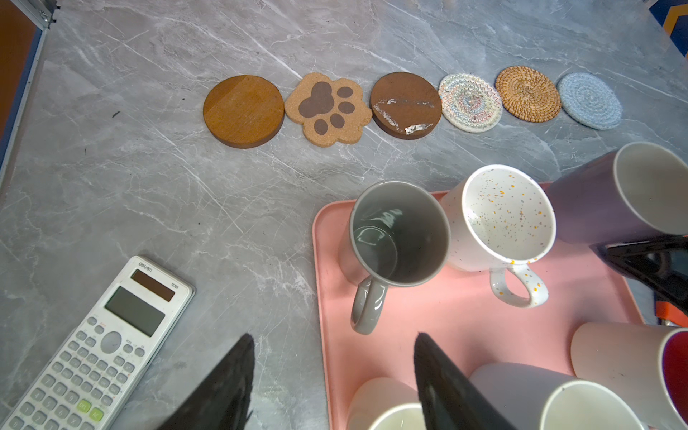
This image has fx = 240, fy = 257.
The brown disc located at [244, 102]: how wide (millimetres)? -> Something like 109 mm.
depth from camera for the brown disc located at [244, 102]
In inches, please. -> 13.4 in.
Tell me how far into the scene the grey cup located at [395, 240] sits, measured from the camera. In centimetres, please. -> Looks like 28.9 cm.
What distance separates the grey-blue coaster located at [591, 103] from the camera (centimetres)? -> Somewhere near 39.6 cm.
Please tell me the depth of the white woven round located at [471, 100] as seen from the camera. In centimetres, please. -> It's roughly 37.8 cm from the lens.
